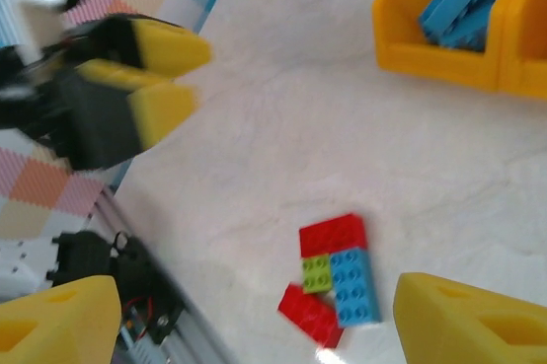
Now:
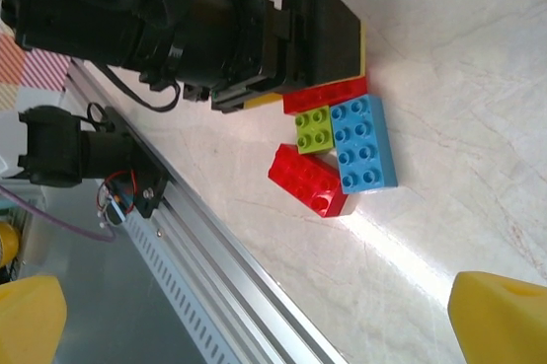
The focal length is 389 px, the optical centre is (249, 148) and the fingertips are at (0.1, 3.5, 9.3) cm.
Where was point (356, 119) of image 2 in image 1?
[350, 266]
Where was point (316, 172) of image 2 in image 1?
[317, 309]
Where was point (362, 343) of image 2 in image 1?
out of view
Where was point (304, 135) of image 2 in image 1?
[309, 277]
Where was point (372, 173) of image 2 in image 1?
[362, 309]
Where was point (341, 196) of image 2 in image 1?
[338, 330]
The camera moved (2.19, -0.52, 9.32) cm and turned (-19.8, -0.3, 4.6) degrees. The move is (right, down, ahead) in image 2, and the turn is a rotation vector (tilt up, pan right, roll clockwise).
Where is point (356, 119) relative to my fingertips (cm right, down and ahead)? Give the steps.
Same point in image 1: (350, 266)
Lens distortion: small
With the camera's turn undone = (350, 266) rotated by (19.8, 0.3, -4.6) degrees = (352, 120)
Disparity in x = 352 - 356 = -4 px, too small to triangulate
Depth ≈ 26.6 cm
Right of the camera = (x - centre x) * depth / focal length = (356 - 249) * 26.6 / 389 = 7.3 cm
Down from the camera = (y - centre y) * depth / focal length = (119 - 148) * 26.6 / 389 = -2.0 cm
Offset = (right, down, depth) - fingertips = (7.3, -2.0, 26.6) - (0.1, 3.5, 9.3) = (7.2, -5.5, 17.3) cm
Between the fingers? no
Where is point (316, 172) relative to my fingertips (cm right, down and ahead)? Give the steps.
Same point in image 1: (317, 309)
Lens distortion: small, but the point shifts too little to triangulate reliably
Depth ≈ 28.6 cm
Right of the camera = (x - centre x) * depth / focal length = (316 - 249) * 28.6 / 389 = 4.9 cm
Down from the camera = (y - centre y) * depth / focal length = (172 - 148) * 28.6 / 389 = 1.8 cm
Offset = (right, down, depth) - fingertips = (4.9, 1.8, 28.6) - (0.1, 3.5, 9.3) = (4.8, -1.7, 19.3) cm
Between the fingers? no
